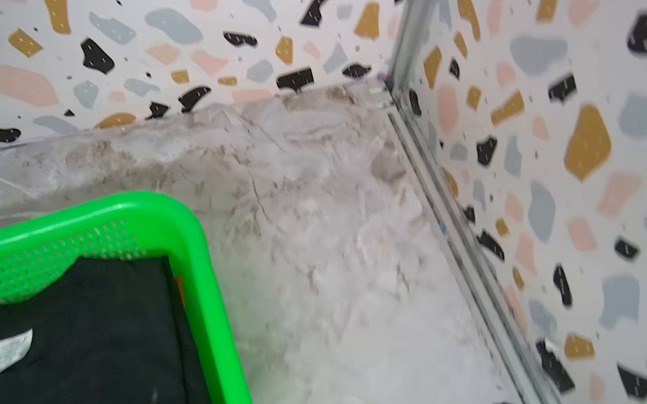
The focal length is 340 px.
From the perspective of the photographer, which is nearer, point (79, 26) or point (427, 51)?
point (79, 26)

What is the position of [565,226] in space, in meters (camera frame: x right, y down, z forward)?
(0.245, 0.024, 0.338)

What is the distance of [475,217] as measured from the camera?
46.8 cm

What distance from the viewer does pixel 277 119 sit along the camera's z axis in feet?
1.63

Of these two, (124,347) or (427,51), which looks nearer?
(124,347)

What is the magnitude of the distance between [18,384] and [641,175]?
0.53 m

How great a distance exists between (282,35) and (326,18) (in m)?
0.06

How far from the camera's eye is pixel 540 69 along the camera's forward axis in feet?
1.11

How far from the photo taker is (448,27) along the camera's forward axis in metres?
0.45

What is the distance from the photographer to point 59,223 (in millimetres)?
302

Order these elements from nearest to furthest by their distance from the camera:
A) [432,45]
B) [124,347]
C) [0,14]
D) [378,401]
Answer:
1. [124,347]
2. [378,401]
3. [0,14]
4. [432,45]

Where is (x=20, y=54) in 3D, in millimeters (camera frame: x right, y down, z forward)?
(-334, -150, 396)

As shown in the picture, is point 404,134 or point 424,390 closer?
point 424,390

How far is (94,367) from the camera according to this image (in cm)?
29.0

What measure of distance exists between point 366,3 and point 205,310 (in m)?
0.41

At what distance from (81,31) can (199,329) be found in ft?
1.10

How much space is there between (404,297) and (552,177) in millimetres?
192

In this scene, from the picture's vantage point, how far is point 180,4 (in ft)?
1.33

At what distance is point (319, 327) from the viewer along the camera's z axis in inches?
14.34

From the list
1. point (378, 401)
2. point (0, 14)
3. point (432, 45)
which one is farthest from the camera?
point (432, 45)

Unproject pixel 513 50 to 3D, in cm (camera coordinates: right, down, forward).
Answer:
(20.0, -14.7, 36.3)

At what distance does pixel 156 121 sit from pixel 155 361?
312 millimetres

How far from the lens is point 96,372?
28.8cm
